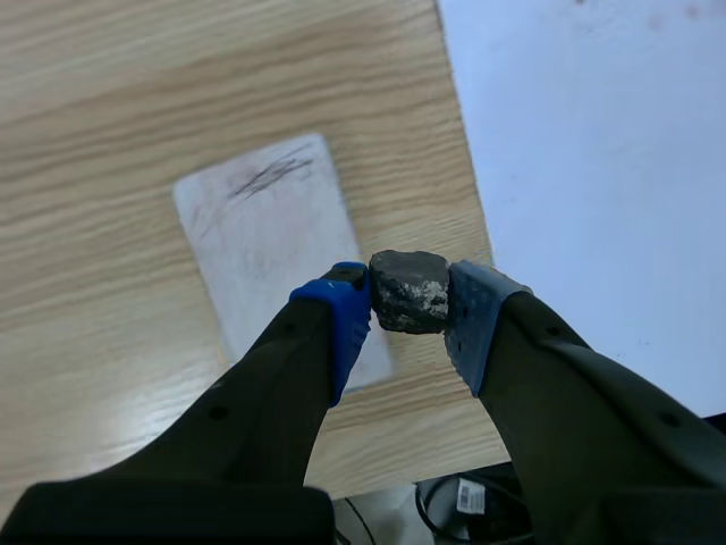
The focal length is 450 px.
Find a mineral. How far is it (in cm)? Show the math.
Location: (411, 291)
Endpoints: (406, 332), (409, 252)
Size in the image = √((409 − 406)² + (332 − 252)²) = 80 px
True size ≈ 2.5 cm
Distance from the camera = focal length × true size / size in the image = 450 × 2.5 / 80 = 14.1 cm
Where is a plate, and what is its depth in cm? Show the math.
Location: (272, 240)
Endpoints: (200, 271), (350, 220)
Size in the image = √((350 − 200)² + (271 − 220)²) = 158 px
True size ≈ 6.2 cm
Distance from the camera = focal length × true size / size in the image = 450 × 6.2 / 158 = 17.7 cm
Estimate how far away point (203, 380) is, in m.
0.196
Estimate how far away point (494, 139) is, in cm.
16.9
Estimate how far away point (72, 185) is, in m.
0.178
